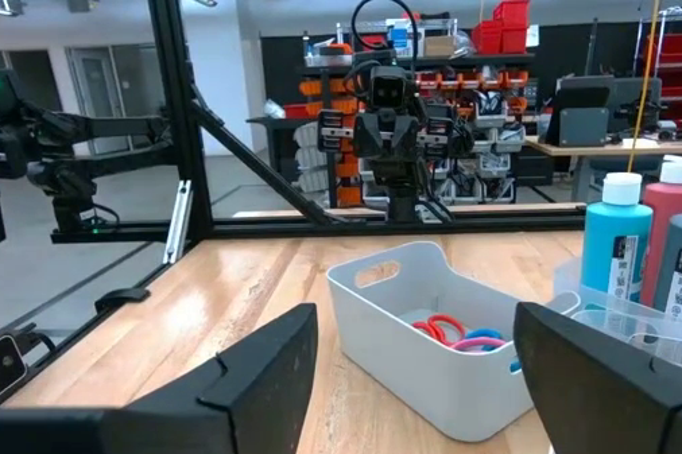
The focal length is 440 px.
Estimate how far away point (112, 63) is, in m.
4.852
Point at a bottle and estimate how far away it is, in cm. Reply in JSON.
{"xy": [617, 216], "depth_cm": 34.6}
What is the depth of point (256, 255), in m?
0.690
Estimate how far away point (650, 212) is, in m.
0.351
